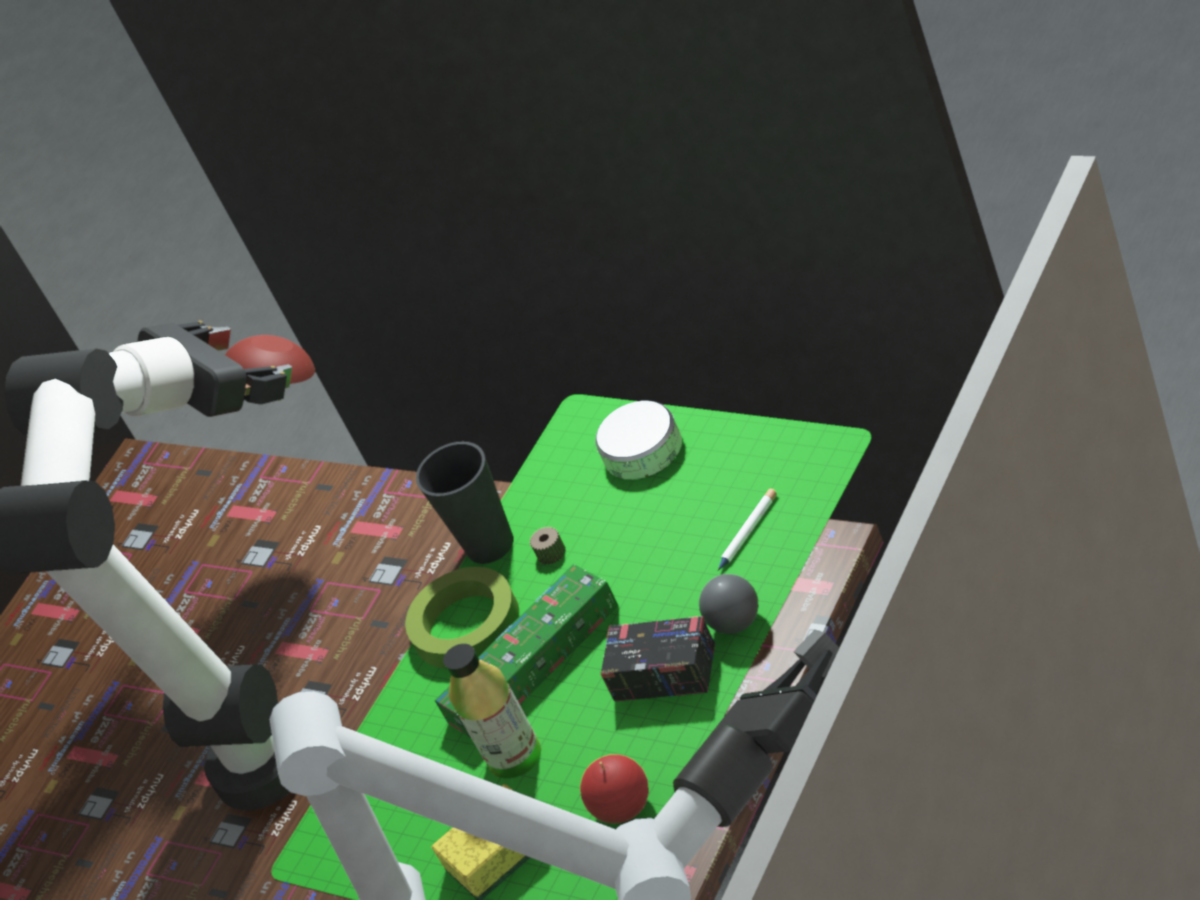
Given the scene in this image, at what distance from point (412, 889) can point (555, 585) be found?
0.408 meters

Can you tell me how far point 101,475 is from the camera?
3013 millimetres

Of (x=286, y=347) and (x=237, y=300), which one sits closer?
(x=286, y=347)

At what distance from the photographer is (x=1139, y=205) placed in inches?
165.25

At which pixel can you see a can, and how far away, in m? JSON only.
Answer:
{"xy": [638, 440], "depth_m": 2.703}

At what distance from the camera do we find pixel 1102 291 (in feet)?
7.012

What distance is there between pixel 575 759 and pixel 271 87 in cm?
92.2

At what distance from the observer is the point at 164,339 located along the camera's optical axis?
2.568 metres

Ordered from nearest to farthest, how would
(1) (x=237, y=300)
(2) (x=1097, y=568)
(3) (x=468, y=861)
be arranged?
(2) (x=1097, y=568), (3) (x=468, y=861), (1) (x=237, y=300)

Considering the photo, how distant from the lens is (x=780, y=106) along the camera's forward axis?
265.8cm

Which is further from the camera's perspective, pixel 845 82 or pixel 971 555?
pixel 845 82

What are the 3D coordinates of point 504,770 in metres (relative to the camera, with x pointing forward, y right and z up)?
(2.479, -0.089, -0.298)

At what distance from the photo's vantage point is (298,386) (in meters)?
4.579

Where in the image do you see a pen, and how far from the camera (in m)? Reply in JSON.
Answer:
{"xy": [747, 528], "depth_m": 2.602}

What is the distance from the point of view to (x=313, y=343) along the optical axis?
3.326 metres

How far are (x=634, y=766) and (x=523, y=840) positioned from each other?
29.6 cm

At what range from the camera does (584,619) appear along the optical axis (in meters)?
2.569

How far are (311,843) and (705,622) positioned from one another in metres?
0.425

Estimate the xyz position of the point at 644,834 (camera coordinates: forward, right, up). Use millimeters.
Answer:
(2103, 35, -303)
